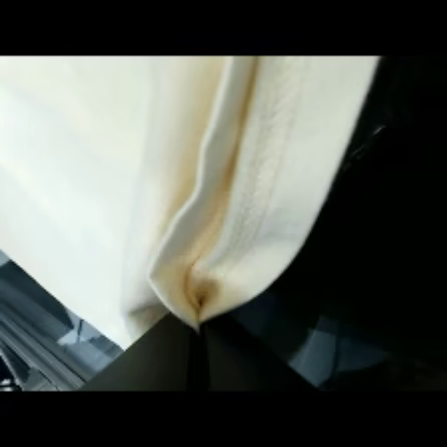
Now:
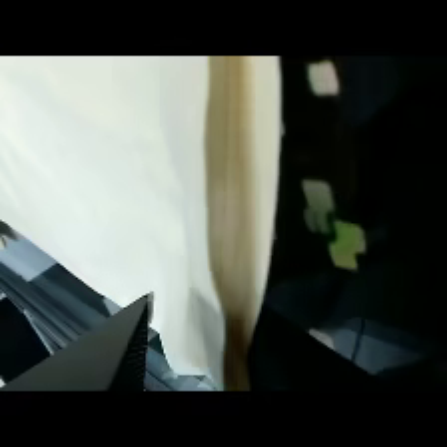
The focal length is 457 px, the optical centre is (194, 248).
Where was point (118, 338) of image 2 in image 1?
on the gripper
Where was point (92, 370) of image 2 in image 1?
on the gripper
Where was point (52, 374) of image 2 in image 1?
on the gripper
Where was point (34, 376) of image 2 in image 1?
on the gripper
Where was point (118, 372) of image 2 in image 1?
on the gripper
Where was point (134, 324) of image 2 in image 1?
on the gripper
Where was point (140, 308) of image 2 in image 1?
on the gripper
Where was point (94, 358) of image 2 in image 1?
on the gripper
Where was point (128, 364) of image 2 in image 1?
on the gripper
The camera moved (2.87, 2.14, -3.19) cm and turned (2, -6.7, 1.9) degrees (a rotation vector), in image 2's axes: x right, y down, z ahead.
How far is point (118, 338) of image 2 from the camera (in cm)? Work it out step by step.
Same point in image 1: it moves with the camera, so can't triangulate
Estimated depth ≈ 12.8 cm
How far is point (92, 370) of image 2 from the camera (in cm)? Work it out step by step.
Same point in image 1: it moves with the camera, so can't triangulate
Estimated depth ≈ 10.8 cm
